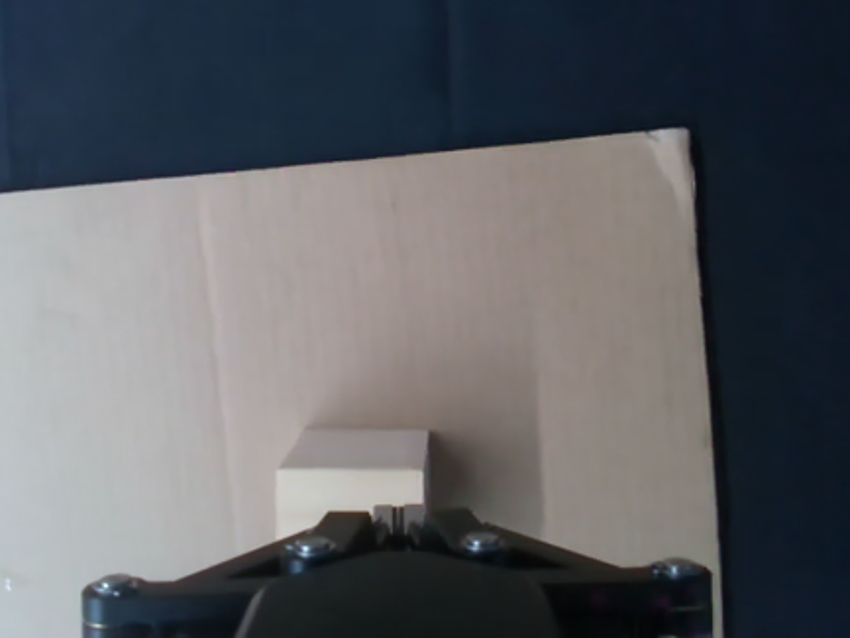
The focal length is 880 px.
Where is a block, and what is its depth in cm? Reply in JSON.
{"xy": [354, 470], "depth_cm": 35.8}
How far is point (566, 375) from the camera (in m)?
0.409
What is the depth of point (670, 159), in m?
0.399
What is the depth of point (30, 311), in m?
0.422
